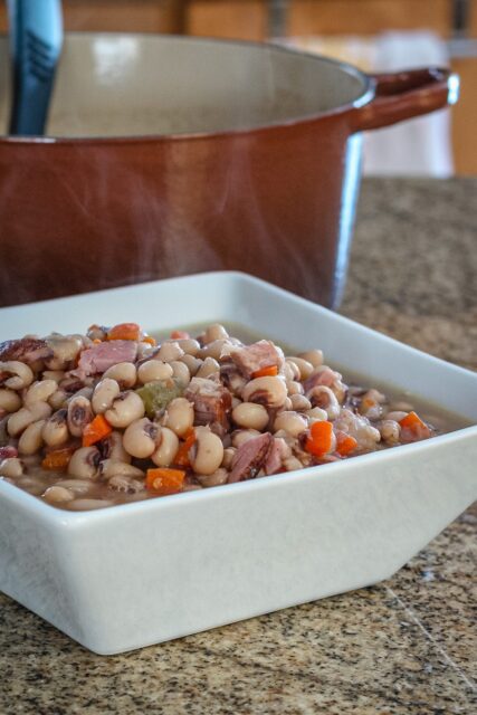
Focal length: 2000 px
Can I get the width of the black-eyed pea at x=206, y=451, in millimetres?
~9 millimetres.
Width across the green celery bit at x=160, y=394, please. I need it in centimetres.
~0.8 centimetres.
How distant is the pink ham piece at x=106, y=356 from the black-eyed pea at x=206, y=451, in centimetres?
~5.6 centimetres.
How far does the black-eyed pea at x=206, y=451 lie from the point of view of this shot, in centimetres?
~53.5 centimetres.
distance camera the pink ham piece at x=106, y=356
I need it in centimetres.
~57.5 centimetres.
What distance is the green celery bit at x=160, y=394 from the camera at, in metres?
~0.559 metres.
